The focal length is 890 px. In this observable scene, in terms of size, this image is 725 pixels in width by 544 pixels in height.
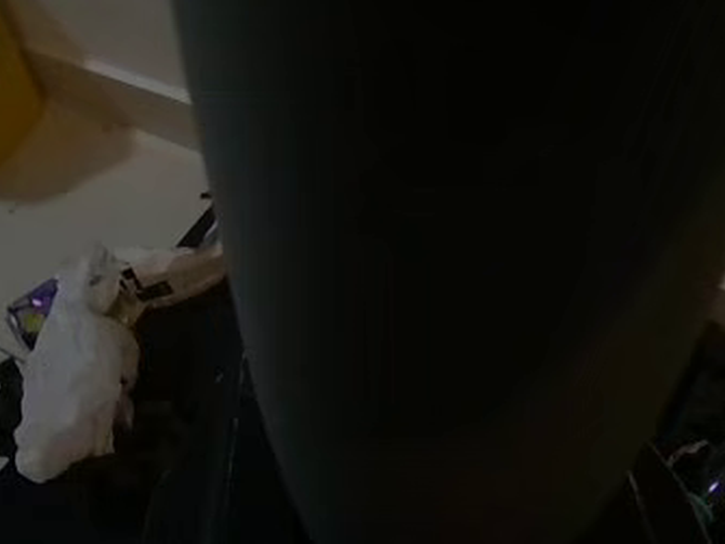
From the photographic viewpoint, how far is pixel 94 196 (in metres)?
0.830

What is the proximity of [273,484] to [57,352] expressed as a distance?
584mm

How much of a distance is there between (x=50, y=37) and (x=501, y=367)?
0.880 m

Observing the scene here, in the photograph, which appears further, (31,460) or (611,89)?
(31,460)

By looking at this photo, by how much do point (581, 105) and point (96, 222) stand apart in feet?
2.668

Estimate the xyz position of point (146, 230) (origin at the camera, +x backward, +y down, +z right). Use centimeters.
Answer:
(-79.6, -3.8, -20.1)

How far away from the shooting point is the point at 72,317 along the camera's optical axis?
63.0cm

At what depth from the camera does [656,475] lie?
0.245ft

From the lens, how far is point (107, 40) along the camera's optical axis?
31.31 inches

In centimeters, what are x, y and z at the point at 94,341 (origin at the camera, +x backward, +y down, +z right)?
(-63.0, 5.0, -19.6)

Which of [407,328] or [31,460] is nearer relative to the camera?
[407,328]

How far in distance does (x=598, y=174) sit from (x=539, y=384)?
1.7 centimetres

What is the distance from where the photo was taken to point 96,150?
33.93 inches

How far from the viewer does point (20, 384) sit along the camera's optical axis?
2.124 feet

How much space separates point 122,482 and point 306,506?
602 mm

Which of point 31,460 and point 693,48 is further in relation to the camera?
point 31,460

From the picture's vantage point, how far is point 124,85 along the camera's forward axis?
2.712 feet

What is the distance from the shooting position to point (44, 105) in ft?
2.955

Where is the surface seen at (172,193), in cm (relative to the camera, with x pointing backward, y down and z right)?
(-81.7, -7.4, -18.2)

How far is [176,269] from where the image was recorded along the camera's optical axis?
28.06 inches
